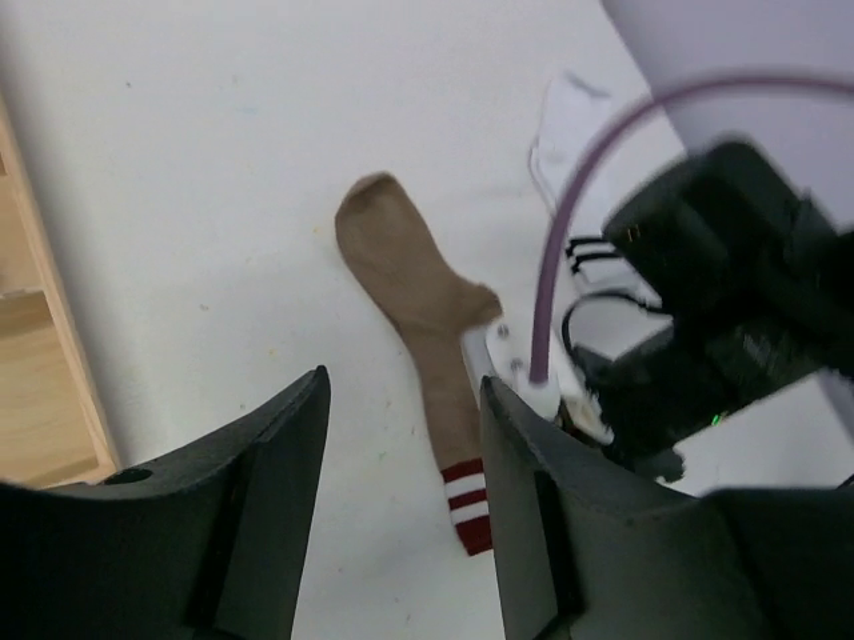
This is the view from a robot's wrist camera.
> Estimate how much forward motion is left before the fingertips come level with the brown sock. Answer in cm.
About 23.9 cm.
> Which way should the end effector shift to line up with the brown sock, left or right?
Left.
